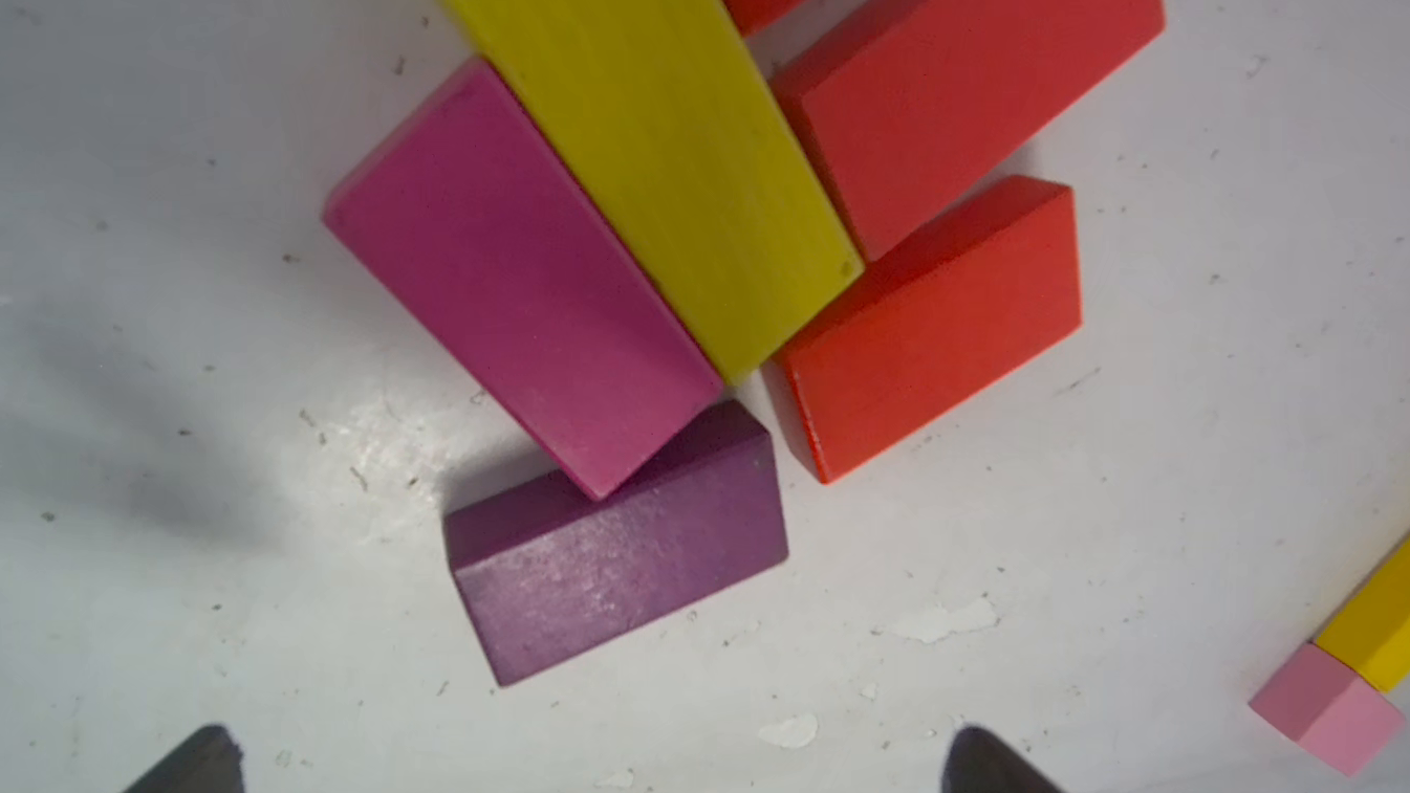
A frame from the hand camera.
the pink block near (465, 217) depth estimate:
93 mm.
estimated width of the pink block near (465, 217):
28 mm.
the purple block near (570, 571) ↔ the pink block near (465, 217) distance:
60 mm.
